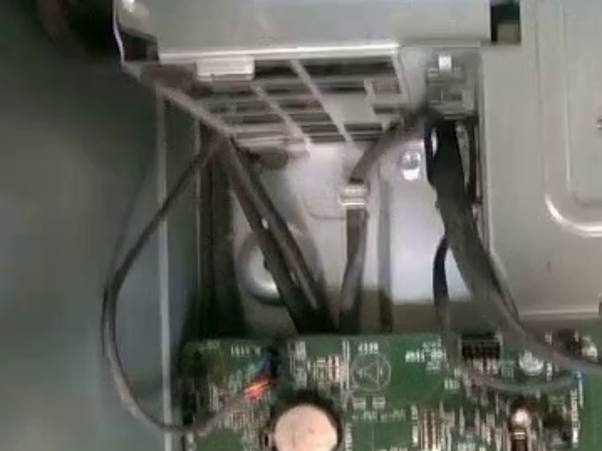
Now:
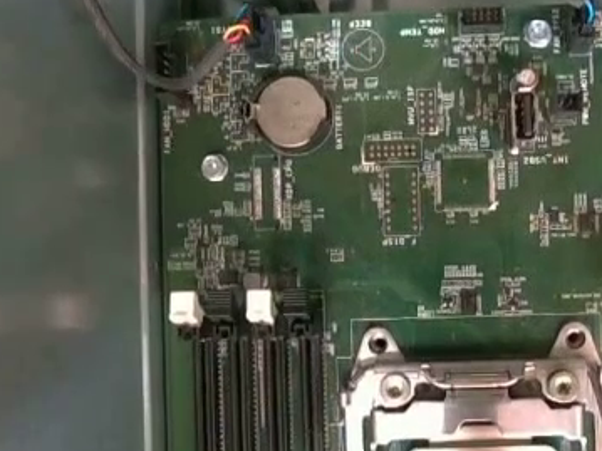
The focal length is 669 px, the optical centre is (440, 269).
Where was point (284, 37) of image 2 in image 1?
[298, 359]
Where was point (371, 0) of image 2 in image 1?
[377, 304]
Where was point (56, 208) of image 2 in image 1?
out of view
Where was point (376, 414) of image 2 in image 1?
out of view
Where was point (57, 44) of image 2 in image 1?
[98, 446]
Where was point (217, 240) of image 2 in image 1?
out of view
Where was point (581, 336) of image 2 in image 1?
out of view
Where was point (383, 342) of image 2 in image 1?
out of view
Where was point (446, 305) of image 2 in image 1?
out of view
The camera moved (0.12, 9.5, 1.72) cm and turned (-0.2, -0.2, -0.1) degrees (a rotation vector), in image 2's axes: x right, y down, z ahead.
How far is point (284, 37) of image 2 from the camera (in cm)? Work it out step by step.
Match in image 1: (298, 359)
Lens distortion: small
Corrected for the turn = (298, 359) rotated by (0.2, 0.2, 0.1) degrees = (300, 356)
Disparity in y = 356 - 37 = 319 px
Pixels from centre = 356 - 269 = 87 px
Depth = (focal length * move down - pixels from centre * move ahead) / disparity = (669 * 9.5 - 87 * 1.72) / 319 = (6355.5 - 149.64) / 319 = 6205.86 / 319 = 19.5 cm
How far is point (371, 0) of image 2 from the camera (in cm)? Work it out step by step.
Match in image 1: (377, 304)
Lens distortion: small
Corrected for the turn = (377, 304) rotated by (0.2, 0.2, 0.1) degrees = (379, 302)
Disparity in y = 302 - 0 = 302 px
Pixels from centre = 302 - 269 = 33 px
Depth = (focal length * move down - pixels from centre * move ahead) / disparity = (669 * 9.5 - 33 * 1.72) / 302 = (6355.5 - 56.76) / 302 = 6298.74 / 302 = 20.9 cm
